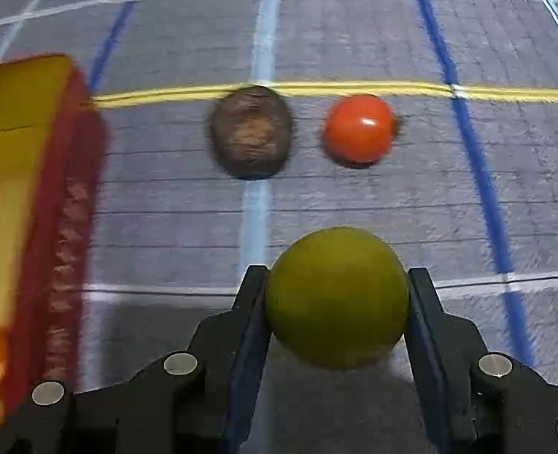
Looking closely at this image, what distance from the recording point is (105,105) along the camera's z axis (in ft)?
0.765

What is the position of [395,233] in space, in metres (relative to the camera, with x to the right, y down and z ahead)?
(0.048, 0.003, 0.183)

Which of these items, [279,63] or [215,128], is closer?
[215,128]

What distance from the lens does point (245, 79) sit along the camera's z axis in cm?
23.3

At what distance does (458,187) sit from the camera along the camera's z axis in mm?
190

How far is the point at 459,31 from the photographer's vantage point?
242 mm

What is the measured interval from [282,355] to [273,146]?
0.086 metres

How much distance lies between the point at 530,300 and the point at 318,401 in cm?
9.4

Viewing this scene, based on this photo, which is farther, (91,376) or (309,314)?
(91,376)

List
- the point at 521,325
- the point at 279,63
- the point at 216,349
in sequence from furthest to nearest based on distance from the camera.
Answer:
the point at 279,63
the point at 521,325
the point at 216,349

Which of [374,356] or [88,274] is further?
[88,274]

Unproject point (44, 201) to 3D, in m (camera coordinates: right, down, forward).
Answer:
(-0.088, -0.007, 0.152)

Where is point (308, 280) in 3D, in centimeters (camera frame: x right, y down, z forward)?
(0.6, 1.2, 10.1)

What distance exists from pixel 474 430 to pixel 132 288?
149 millimetres

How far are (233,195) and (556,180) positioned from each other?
0.507ft

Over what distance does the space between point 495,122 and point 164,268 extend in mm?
175

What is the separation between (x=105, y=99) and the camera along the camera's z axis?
0.235 m

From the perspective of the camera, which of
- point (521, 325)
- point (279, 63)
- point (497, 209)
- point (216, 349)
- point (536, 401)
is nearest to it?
point (536, 401)

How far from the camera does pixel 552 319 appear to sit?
156 mm

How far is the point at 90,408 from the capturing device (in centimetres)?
7.5

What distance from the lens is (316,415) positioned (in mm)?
152

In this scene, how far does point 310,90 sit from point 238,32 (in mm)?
69

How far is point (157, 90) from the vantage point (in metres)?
0.235
